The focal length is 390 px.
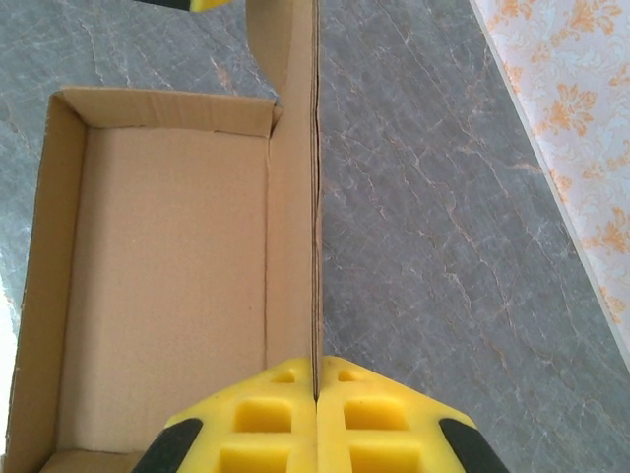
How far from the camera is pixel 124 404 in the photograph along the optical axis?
0.286 metres

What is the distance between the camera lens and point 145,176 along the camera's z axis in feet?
1.054

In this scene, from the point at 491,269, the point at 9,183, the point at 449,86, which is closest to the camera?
the point at 9,183

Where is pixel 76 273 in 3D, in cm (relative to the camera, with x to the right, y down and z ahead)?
(-19.0, 3.1, 29.9)

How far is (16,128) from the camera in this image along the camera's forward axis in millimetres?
320

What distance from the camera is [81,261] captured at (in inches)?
11.85

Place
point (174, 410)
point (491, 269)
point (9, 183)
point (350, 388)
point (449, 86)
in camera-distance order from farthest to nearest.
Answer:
point (449, 86)
point (491, 269)
point (9, 183)
point (174, 410)
point (350, 388)

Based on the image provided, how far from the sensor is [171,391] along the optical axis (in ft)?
0.957

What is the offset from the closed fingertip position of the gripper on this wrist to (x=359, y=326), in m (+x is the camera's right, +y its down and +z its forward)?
(0.036, 0.048, 0.251)

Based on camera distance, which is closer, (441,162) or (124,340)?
(124,340)

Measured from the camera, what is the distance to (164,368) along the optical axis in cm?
29.5

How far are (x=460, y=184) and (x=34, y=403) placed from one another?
40.3 centimetres

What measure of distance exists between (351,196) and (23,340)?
0.277 meters

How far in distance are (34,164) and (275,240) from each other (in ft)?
0.688

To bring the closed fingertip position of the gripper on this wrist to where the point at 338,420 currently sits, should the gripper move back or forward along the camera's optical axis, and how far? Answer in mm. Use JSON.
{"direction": "back", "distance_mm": 29}

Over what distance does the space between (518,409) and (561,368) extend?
0.212 feet

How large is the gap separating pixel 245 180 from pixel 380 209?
131 mm

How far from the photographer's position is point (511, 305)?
1.249 feet

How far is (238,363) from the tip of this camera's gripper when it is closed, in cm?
22.8

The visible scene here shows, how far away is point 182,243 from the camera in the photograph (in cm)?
31.6

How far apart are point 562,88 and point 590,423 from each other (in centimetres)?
34.1

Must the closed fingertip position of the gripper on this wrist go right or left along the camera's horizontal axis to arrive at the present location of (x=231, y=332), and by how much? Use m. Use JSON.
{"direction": "left", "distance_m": 0.070}

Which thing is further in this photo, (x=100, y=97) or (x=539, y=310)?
(x=539, y=310)

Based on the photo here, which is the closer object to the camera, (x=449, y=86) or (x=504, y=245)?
(x=504, y=245)

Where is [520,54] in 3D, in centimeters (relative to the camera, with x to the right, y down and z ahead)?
(23.3, -20.7, 44.1)

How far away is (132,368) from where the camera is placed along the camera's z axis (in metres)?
0.291

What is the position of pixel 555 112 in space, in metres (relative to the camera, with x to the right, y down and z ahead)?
(0.261, -0.133, 0.420)
